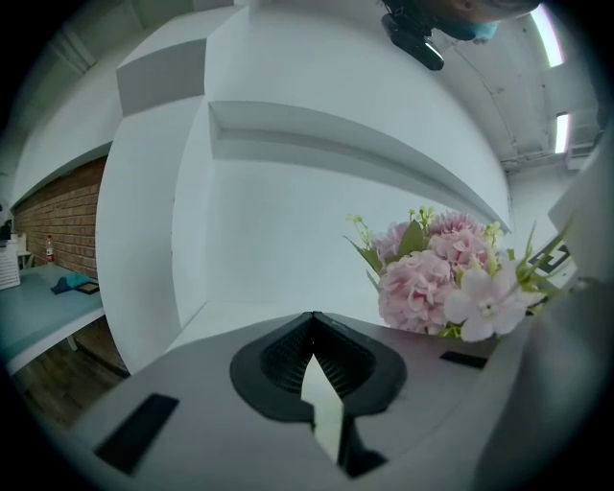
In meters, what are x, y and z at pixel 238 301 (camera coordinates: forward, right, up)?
(0.498, -0.272, -0.213)

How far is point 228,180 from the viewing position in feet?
1.463

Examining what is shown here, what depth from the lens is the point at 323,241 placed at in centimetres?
55.1

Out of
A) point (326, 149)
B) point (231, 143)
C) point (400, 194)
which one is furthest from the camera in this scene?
point (400, 194)

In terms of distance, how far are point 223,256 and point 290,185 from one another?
0.351 m

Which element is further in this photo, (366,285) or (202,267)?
(366,285)

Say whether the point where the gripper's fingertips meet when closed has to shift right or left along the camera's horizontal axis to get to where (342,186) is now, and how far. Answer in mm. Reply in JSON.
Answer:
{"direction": "right", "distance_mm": 120}

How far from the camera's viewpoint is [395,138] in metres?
0.426

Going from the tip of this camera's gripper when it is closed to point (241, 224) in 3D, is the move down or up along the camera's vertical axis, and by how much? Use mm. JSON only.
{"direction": "up", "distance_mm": 126}

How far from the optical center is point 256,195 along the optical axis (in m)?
0.475

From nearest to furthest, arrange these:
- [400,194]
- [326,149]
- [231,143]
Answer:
[231,143] → [326,149] → [400,194]

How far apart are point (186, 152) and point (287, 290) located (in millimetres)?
540

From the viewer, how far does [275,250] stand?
0.512 m

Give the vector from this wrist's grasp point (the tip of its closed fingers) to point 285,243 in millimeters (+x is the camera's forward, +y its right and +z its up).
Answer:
(407, -97, 62)

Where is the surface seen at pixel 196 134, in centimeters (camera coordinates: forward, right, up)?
(28.0, -31.6, 30.9)

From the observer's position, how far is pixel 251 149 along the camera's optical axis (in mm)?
450

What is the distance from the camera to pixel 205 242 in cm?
44.8

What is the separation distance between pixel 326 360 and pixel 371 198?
0.629m

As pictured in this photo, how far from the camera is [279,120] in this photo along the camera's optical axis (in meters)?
0.396

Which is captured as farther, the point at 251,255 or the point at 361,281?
the point at 361,281

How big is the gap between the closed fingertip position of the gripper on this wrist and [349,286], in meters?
0.529

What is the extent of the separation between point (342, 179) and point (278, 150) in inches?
10.77

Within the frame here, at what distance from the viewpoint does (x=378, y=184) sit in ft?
1.922

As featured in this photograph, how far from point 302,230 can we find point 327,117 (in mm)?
400

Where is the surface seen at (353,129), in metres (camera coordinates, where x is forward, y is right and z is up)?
(0.423, 0.154, 0.412)

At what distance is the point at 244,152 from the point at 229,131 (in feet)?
0.372
